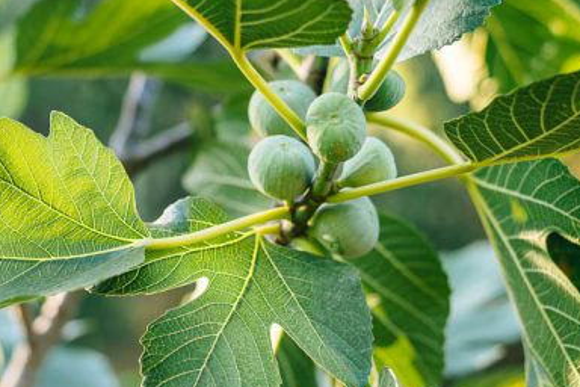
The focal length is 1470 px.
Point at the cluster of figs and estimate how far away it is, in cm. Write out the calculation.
Location: (322, 151)
Edge pixels: (292, 80), (363, 254)
Span in pixels = sqrt((363 - 292)^2 + (254 - 80)^2) = 188 px
Real span ≈ 7.1 cm
Distance from the camera = focal length * real span / span in pixels = 1470 * 7.1 / 188 = 55.5 cm
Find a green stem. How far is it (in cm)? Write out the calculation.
Location: (218, 230)
Edge pixels: (147, 248), (287, 212)
Span in pixels = sqrt((287 - 147)^2 + (248 - 212)^2) = 145 px
Real span ≈ 5.4 cm
Distance from the camera = focal length * real span / span in pixels = 1470 * 5.4 / 145 = 54.7 cm
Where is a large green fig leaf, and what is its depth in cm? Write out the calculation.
Location: (237, 324)
Edge pixels: (144, 342), (361, 300)
Span in pixels = sqrt((361 - 144)^2 + (342 - 300)^2) = 221 px
Real span ≈ 8.2 cm
Distance from the camera = focal length * real span / span in pixels = 1470 * 8.2 / 221 = 54.5 cm
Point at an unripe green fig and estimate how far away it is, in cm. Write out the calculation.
Location: (336, 127)
Edge pixels: (331, 92), (340, 162)
Span in pixels = sqrt((340 - 331)^2 + (162 - 92)^2) = 71 px
Real span ≈ 2.5 cm
Distance from the camera = focal length * real span / span in pixels = 1470 * 2.5 / 71 = 51.8 cm
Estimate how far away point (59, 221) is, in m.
0.536
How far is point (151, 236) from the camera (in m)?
0.545
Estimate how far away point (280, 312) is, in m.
0.551
